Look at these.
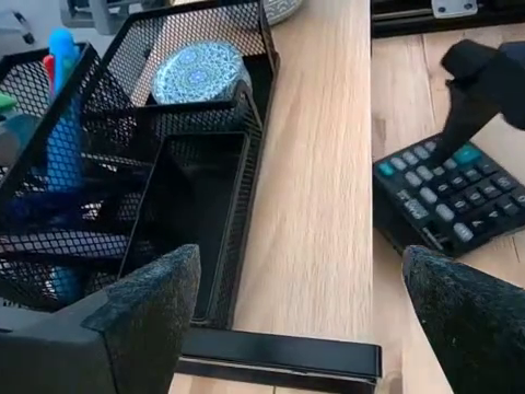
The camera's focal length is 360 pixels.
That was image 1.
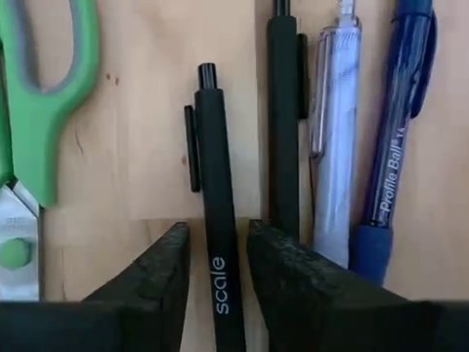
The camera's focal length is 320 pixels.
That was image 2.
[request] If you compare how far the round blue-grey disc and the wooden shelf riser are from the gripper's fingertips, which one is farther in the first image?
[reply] The round blue-grey disc
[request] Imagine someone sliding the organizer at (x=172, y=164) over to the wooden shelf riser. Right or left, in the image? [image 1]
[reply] Right
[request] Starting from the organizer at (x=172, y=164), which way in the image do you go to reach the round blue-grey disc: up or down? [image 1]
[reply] Up
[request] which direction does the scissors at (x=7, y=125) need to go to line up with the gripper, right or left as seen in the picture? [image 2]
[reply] Right
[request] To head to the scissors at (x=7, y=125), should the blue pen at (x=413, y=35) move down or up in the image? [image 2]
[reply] Down
